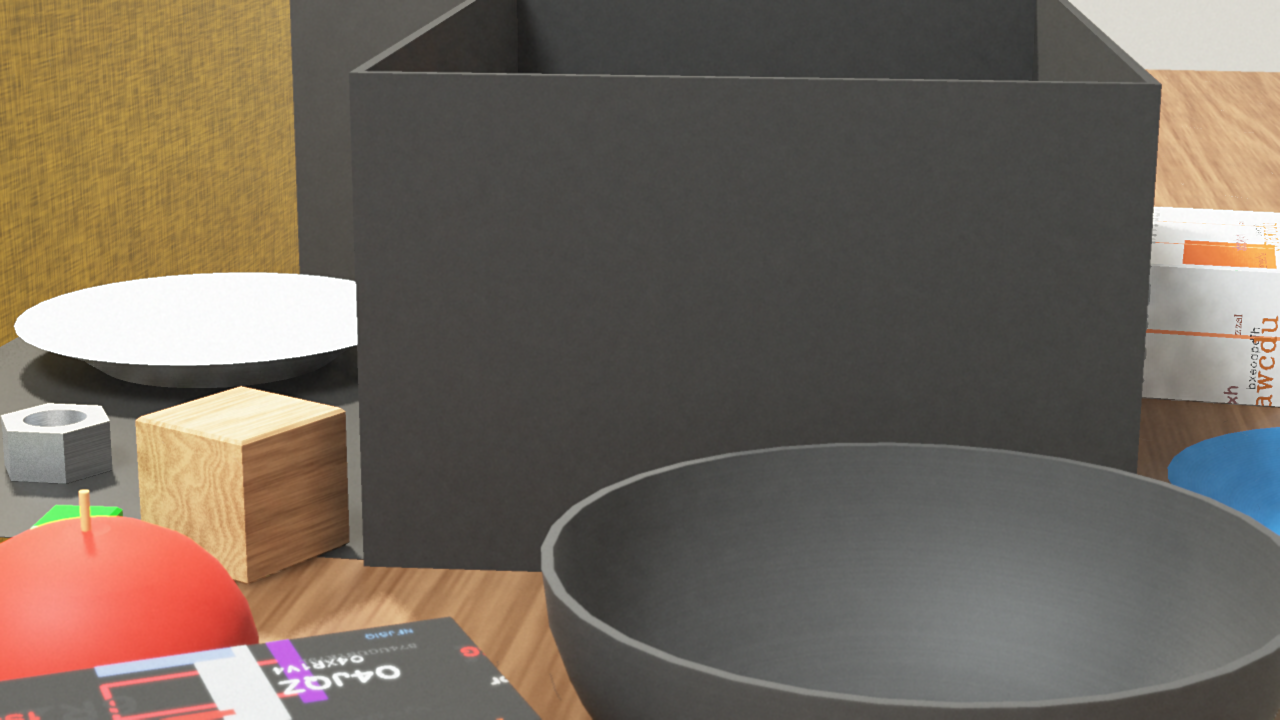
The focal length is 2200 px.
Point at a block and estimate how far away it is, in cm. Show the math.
Pixel: (247, 478)
Opposite edges: (139, 489), (347, 482)
Size in the image = √((347 − 139)² + (489 − 482)²) = 208 px
True size ≈ 7.1 cm
Distance = focal length × true size ÷ size in the image = 2200 × 7.1 ÷ 208 = 75.1 cm
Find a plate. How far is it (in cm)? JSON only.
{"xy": [200, 328], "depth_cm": 106.5}
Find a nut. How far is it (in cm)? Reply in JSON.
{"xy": [56, 443], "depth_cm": 83.8}
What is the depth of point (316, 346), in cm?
103.2
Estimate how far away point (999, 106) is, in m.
0.70
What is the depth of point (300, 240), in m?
4.15
